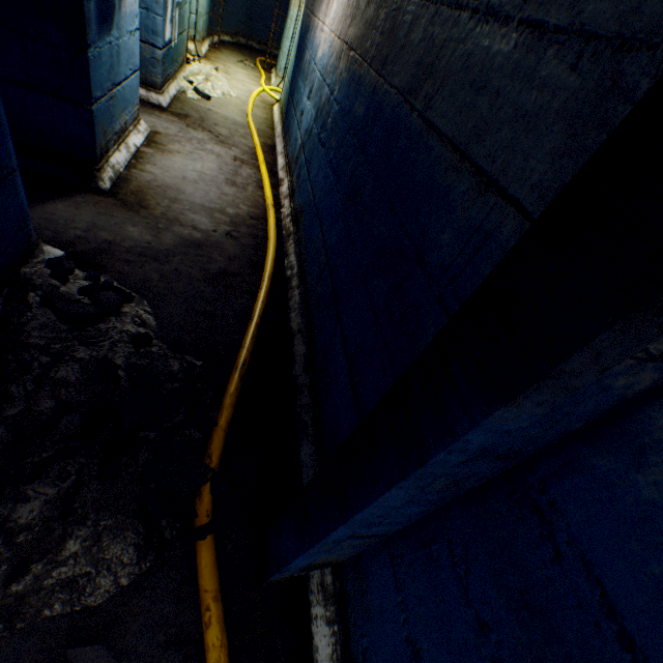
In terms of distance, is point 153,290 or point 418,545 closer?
point 418,545

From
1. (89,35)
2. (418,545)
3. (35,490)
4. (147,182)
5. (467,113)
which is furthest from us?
(147,182)

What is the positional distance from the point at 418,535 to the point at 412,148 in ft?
4.74

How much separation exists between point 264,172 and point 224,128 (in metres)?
1.36

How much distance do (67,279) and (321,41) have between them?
11.7 feet

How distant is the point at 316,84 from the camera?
11.4 ft

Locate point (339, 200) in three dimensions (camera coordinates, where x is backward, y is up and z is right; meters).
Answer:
(-2.19, 0.86, 0.05)

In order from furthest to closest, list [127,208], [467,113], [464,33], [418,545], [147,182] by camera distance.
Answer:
[147,182] → [127,208] → [464,33] → [467,113] → [418,545]

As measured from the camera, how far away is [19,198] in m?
1.76

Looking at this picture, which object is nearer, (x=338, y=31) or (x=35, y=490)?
(x=35, y=490)

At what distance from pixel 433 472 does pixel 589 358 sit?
34 cm

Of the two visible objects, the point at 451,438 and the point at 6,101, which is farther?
the point at 6,101

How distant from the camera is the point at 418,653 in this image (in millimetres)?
927

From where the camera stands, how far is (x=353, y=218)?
1896 millimetres

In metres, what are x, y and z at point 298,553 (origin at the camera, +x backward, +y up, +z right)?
(-1.04, -0.70, -0.10)

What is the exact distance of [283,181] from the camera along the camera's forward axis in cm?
413

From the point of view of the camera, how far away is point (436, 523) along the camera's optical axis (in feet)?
3.08

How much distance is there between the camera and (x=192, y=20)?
269 inches

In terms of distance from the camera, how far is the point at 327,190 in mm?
2467

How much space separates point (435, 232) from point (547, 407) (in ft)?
2.72

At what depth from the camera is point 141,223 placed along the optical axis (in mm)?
2727

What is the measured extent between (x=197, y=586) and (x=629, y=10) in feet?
7.03

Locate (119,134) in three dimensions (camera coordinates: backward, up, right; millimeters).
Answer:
(-3125, 1860, -1997)
